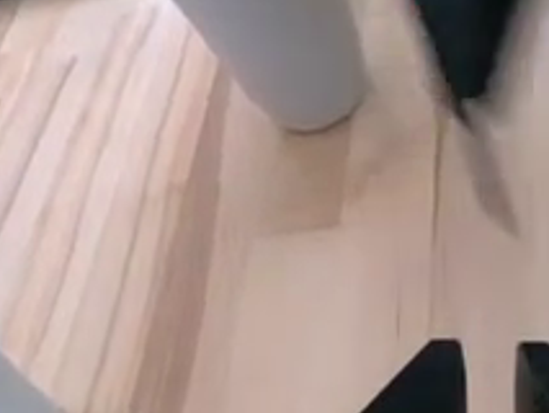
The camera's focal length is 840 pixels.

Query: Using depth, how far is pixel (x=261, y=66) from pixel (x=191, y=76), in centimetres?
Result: 11.1 cm
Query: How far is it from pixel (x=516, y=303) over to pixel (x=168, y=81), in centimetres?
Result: 27.6 cm
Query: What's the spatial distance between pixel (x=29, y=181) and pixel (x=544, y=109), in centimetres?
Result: 30.1 cm
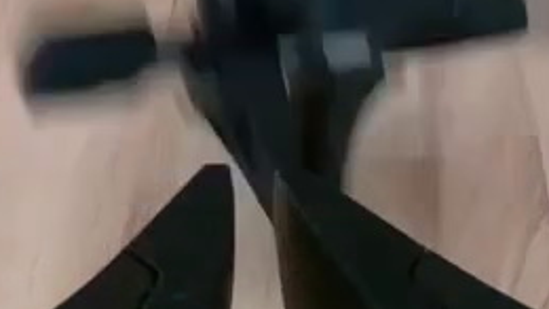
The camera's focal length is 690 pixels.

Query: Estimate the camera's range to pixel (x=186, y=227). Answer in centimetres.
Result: 8.3 cm
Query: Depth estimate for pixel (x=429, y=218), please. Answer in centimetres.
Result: 31.4 cm
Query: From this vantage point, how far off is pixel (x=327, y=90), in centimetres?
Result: 22.6 cm
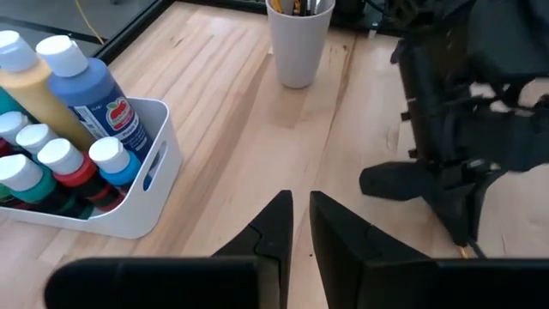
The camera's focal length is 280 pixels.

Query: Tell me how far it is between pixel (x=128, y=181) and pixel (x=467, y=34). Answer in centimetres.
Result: 29.8 cm
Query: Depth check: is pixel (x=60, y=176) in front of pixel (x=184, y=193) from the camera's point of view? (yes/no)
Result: yes
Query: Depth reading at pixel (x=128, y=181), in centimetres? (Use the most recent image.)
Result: 26.0 cm
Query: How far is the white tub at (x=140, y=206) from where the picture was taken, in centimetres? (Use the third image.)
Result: 26.7 cm
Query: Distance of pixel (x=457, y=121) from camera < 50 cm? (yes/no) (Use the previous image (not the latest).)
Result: yes
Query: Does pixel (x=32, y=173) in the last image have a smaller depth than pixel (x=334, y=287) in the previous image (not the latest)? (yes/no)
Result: no
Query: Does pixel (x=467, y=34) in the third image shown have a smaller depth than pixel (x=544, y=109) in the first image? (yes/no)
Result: yes
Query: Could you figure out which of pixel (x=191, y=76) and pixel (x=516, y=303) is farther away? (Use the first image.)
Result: pixel (x=191, y=76)
